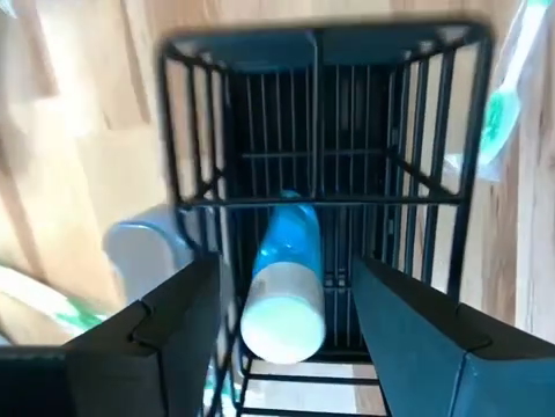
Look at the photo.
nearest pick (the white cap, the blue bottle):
the white cap
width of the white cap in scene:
21 millimetres
